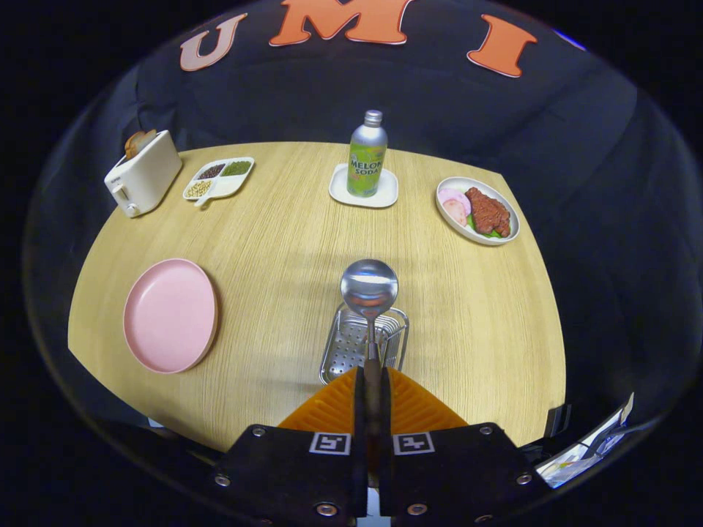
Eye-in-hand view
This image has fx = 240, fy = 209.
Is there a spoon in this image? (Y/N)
Y
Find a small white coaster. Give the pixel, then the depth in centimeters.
(363, 196), 46.7 centimetres
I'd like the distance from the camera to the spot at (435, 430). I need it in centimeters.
6.7 centimetres
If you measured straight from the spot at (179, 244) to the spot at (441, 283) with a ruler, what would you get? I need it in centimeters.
50.4 centimetres
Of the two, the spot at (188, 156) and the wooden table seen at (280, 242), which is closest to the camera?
the wooden table seen at (280, 242)
